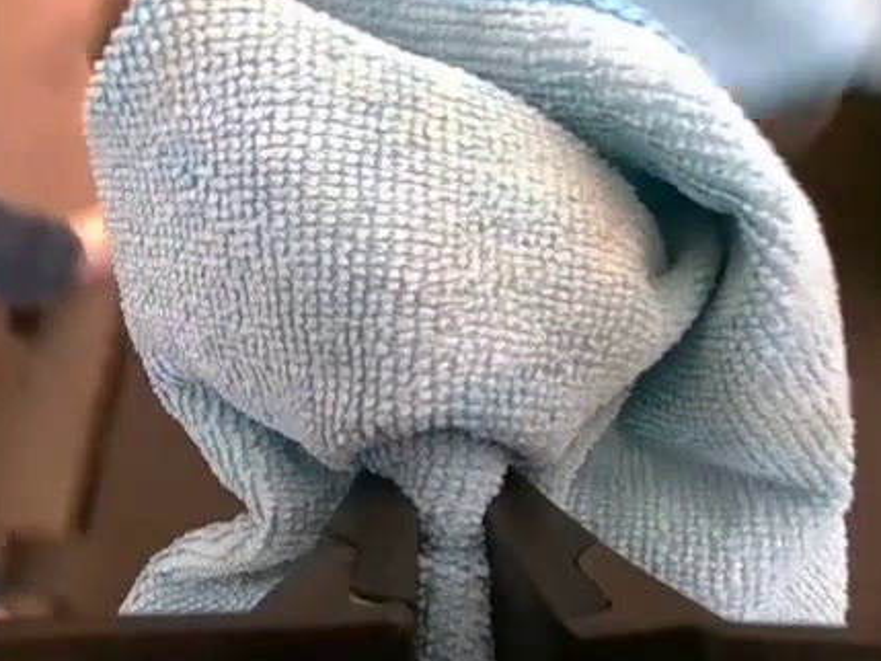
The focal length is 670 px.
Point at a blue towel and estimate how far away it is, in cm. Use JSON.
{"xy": [475, 271], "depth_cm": 8.1}
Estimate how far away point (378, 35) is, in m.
0.09
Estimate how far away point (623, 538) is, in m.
0.10
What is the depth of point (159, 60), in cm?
8.0
